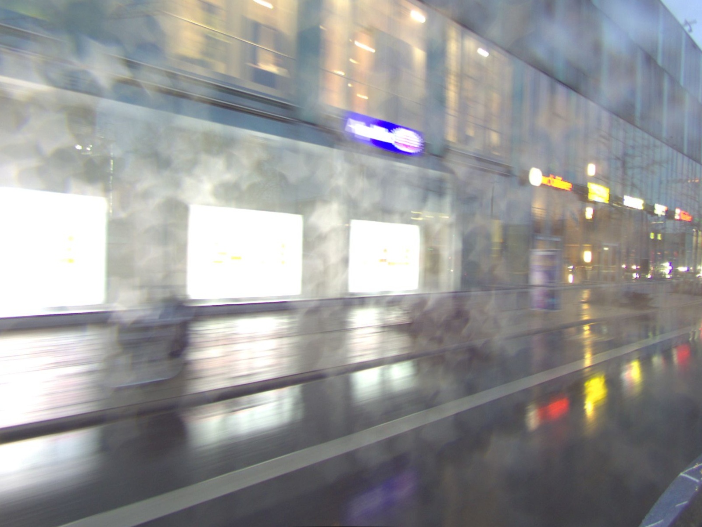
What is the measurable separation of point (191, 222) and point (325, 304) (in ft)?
12.7

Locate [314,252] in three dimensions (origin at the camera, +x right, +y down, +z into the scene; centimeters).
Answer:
(-203, -57, 2426)

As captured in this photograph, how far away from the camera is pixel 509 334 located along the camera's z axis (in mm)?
8770

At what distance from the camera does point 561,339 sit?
11.6 m

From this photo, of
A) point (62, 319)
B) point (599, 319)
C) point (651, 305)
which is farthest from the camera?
point (651, 305)

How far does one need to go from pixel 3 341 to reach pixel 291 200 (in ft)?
20.9

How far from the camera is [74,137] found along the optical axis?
7.84m

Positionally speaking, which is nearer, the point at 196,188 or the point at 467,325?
the point at 467,325

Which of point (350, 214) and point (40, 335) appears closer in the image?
point (40, 335)

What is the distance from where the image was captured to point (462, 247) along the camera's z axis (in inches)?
601

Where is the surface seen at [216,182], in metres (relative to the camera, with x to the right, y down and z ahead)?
(-3.29, -1.90, 10.63)

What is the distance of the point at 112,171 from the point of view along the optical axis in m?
8.27

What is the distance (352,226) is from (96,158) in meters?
6.33

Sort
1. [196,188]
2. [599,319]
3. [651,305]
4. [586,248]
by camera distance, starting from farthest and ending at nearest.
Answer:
[586,248], [651,305], [599,319], [196,188]

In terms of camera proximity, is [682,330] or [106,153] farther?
[682,330]

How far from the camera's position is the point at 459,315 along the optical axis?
322 inches

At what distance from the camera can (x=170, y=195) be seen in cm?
913

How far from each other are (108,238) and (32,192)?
1710 millimetres

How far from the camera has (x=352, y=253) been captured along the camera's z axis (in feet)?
39.7

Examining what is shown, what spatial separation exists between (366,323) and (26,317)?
6.24 metres

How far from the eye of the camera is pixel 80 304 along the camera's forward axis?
26.2ft

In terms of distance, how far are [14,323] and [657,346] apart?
11.2 metres

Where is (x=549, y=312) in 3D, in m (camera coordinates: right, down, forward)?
(5.11, 1.19, 11.26)
